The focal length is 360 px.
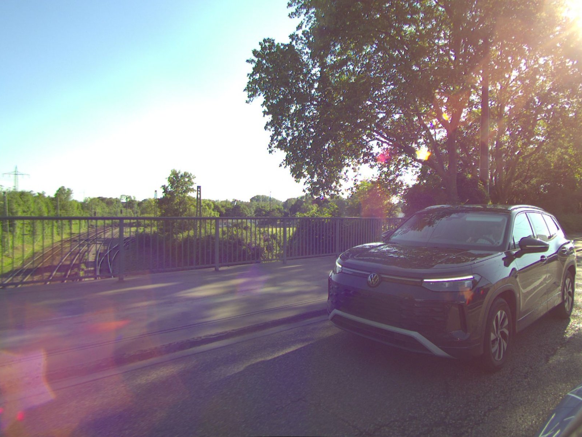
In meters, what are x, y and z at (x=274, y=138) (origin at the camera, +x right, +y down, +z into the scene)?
(-0.79, -3.63, 17.07)

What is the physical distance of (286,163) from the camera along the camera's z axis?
17464 millimetres

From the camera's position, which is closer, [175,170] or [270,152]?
[270,152]

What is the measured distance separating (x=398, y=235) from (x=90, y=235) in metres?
5.32

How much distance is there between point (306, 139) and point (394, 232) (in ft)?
37.8

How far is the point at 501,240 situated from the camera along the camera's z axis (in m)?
4.71

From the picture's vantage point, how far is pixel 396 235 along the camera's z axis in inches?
205

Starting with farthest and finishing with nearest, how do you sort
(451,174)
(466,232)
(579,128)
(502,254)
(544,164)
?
1. (544,164)
2. (579,128)
3. (451,174)
4. (466,232)
5. (502,254)

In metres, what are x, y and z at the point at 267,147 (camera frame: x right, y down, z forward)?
(-1.11, -3.23, 17.04)

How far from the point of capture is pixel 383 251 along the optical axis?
4.12 metres

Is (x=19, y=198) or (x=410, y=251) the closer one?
(x=410, y=251)

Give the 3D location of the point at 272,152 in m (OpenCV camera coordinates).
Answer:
(-0.87, -2.98, 16.77)

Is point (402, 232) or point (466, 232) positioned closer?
point (402, 232)

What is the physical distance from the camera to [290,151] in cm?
1789

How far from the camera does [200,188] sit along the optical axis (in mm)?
39914

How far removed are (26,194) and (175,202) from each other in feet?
144

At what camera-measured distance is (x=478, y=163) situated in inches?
968

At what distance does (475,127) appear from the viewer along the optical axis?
80.0 ft

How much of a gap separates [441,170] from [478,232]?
15024mm

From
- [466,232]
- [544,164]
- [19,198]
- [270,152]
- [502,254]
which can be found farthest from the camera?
[19,198]

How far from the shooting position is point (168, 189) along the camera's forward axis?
195 ft

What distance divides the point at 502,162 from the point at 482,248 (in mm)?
27097

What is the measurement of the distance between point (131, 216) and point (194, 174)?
57646mm
